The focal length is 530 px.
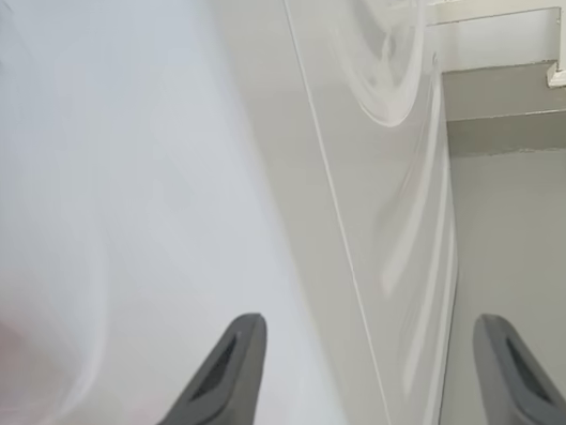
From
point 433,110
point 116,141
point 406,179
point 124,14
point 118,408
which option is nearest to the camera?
point 124,14

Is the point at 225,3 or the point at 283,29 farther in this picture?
the point at 283,29

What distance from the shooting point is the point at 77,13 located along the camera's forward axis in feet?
0.55

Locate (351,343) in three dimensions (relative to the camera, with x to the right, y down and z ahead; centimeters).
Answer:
(3.4, 6.6, 25.6)

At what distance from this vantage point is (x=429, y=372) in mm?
472

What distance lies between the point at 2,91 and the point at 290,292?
5.22 inches

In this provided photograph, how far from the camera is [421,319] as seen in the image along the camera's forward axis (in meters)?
0.44

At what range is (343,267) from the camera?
0.814ft

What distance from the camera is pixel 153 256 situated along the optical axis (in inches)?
8.45

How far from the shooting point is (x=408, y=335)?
381 mm

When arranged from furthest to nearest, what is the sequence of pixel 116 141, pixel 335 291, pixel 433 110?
pixel 433 110
pixel 335 291
pixel 116 141

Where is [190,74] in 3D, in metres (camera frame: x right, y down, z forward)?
(-0.026, -0.040, 0.166)

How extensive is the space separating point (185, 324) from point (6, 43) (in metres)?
0.12

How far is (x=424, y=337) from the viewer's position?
1.455ft

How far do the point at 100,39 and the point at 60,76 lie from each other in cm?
2.2

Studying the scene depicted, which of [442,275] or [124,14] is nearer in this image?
[124,14]

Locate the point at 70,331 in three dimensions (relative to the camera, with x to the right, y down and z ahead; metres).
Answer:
(-0.114, 0.065, 0.291)

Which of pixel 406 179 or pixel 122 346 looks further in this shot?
pixel 406 179

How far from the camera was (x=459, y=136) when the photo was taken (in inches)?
40.29

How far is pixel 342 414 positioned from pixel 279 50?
0.16m

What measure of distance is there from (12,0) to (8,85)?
5.1 cm

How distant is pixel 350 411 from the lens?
248 mm

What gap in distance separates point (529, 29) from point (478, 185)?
1.375 ft
